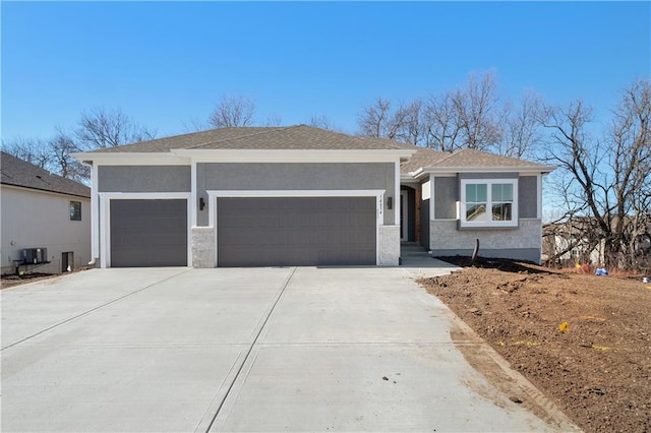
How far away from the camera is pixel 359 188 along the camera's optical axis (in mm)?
11305

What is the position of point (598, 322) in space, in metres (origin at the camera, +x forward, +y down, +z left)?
(5.27, 1.55, -3.98)

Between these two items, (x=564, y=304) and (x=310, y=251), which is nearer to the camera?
(x=564, y=304)

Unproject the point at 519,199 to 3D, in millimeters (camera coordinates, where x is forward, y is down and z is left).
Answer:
(14008, -649, -7498)

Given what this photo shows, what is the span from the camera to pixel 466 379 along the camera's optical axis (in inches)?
146

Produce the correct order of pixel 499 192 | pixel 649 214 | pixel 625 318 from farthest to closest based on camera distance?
pixel 649 214 → pixel 499 192 → pixel 625 318

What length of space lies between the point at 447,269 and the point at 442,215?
377 cm

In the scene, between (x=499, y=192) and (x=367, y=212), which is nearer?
(x=367, y=212)

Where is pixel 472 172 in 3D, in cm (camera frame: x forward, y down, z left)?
(1346, -165, -547)

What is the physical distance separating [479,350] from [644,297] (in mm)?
4982

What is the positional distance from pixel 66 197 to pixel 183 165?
1081 cm

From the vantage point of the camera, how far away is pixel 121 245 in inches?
457

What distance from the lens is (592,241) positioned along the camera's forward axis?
59.4ft

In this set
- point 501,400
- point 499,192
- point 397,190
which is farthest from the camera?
point 499,192

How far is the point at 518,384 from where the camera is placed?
3.58 m

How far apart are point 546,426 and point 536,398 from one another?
1.44 ft

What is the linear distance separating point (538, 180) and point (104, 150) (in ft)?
51.0

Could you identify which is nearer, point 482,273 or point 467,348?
point 467,348

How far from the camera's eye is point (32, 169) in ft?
57.7

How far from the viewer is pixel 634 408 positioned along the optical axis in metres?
3.05

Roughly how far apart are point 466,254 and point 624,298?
6989 millimetres

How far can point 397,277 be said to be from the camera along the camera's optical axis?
30.6 feet

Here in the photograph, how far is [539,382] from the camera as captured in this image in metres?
3.58
